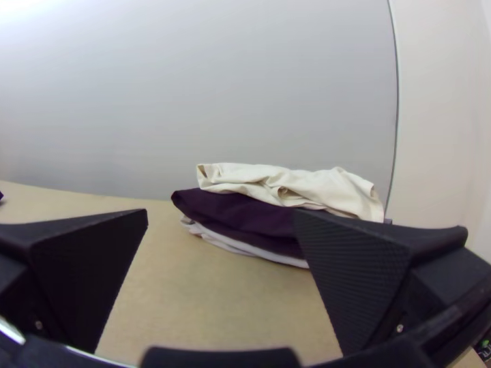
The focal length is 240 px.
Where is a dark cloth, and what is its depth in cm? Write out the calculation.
Position in the image: (245, 219)
Endpoints: (234, 239), (245, 195)
Apparent size = sqrt((245 - 234)**2 + (239 - 195)**2) = 45 px
Real size ~ 7.0 cm
Distance = focal length * real size / apparent size = 240 * 7.0 / 45 = 37.3 cm
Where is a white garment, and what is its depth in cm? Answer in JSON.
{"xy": [334, 191], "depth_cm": 30.0}
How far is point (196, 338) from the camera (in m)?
0.184
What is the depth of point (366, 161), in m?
0.673
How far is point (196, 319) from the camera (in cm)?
21.3
